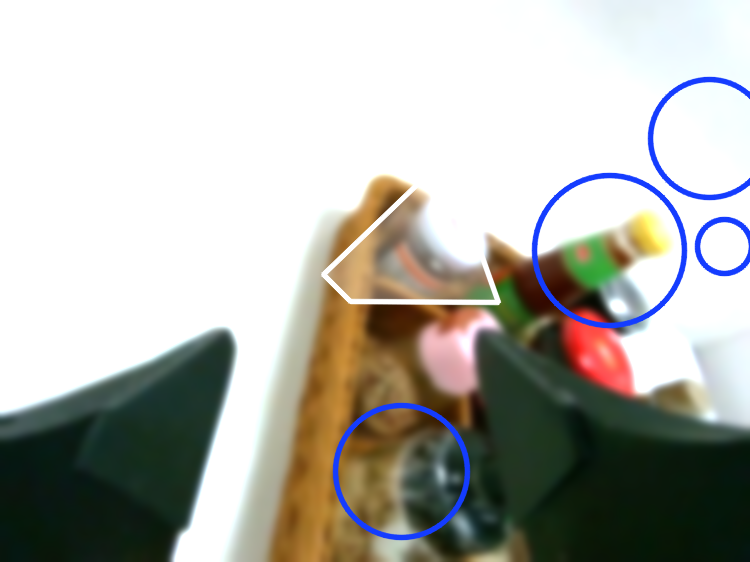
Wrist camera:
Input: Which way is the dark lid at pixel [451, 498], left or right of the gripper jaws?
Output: Right.
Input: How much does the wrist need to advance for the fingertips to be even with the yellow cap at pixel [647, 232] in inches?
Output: 5.6 in.
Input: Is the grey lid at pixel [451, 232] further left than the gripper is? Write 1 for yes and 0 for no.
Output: 0
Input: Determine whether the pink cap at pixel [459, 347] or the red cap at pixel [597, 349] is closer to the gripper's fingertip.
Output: That's the pink cap.
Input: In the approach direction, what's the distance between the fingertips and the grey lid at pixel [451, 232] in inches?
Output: 6.3 in ahead.
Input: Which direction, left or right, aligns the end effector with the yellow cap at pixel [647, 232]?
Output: Pretty sure it's right.
